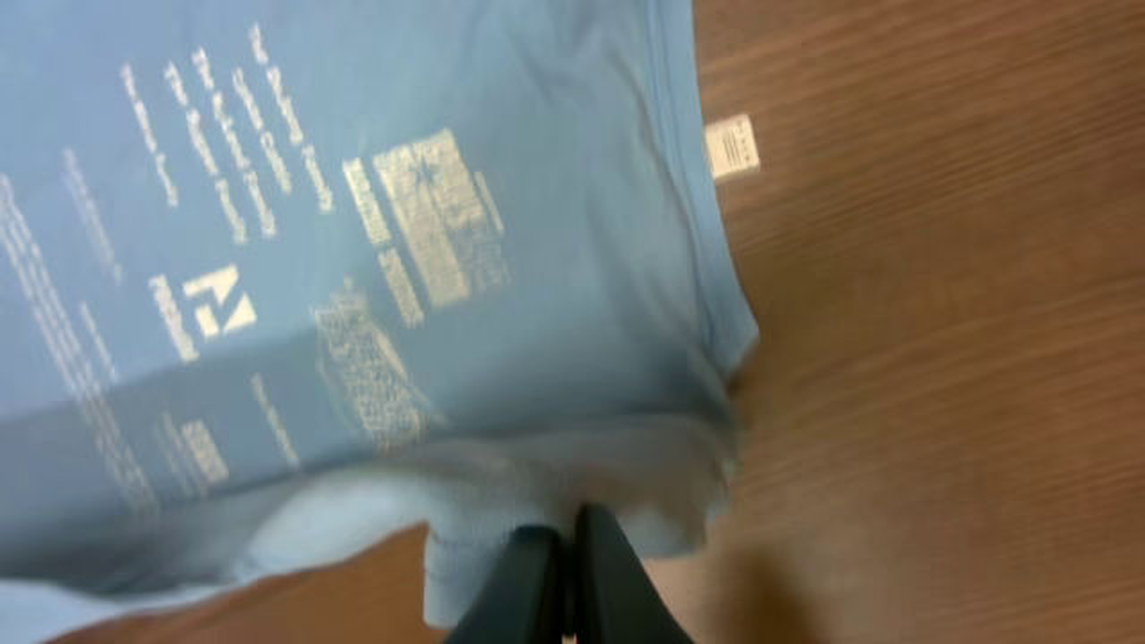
<question>distance from camera to the light blue T-shirt located at (364, 249)? In mm, please. Just the number.</question>
<answer>337</answer>
<question>width of the small white tag located at (734, 154)? In mm, please. Just the number.</question>
<answer>24</answer>
